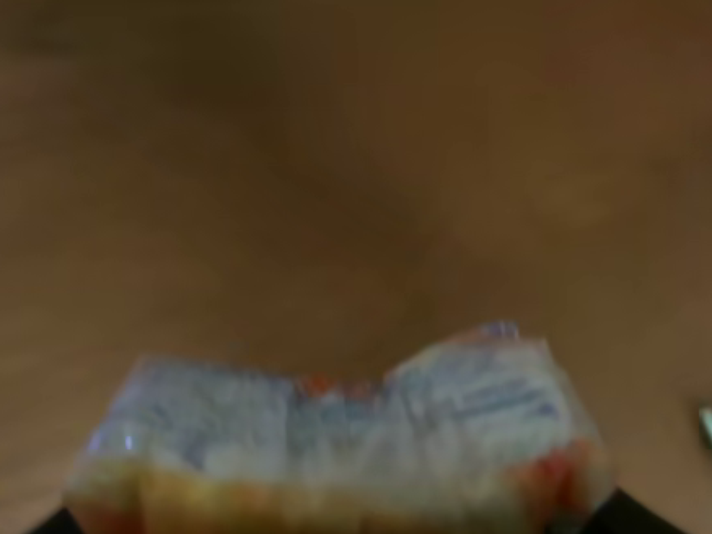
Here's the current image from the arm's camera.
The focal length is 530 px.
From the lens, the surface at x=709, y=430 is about 0.44 m away.
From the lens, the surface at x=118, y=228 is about 0.32 m away.
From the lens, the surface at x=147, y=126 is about 0.33 m away.
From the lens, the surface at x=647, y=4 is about 0.46 m away.
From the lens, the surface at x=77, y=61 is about 0.32 m away.
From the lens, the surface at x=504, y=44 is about 0.41 m away.
